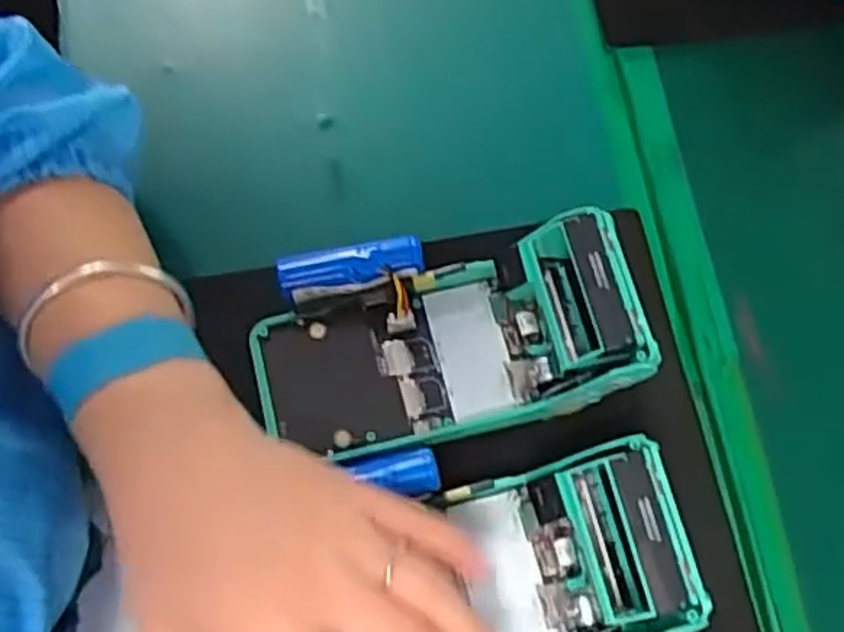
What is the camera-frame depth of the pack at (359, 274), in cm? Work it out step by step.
Edges: (278, 283), (423, 255)
Real size across the view ≈ 6.7 cm
Apparent size = √((423 - 278)² + (283 - 255)²) = 148 px
Focal length ≈ 840 px
Depth = focal length × real size / apparent size = 840 × 6.7 / 148 = 38.0 cm
